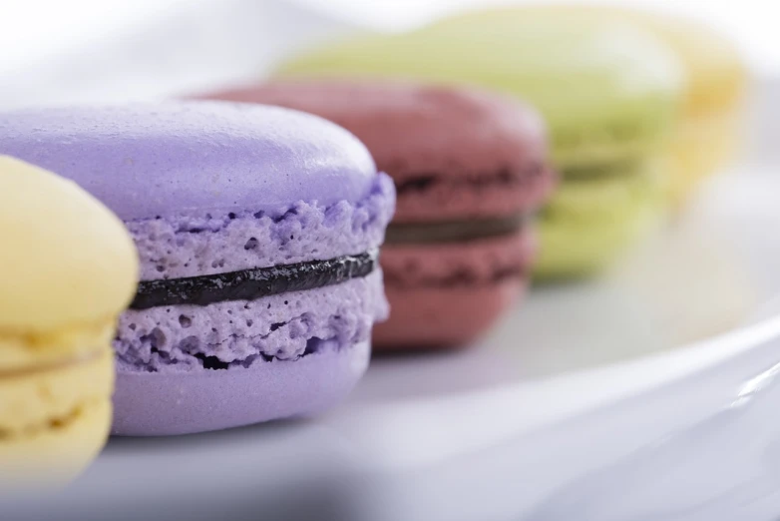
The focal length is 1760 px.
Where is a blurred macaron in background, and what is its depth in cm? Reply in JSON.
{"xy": [576, 104], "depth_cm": 22.1}
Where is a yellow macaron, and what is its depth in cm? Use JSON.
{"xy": [702, 101], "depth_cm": 26.7}
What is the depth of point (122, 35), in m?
0.293
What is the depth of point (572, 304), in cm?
22.5
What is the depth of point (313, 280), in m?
0.160
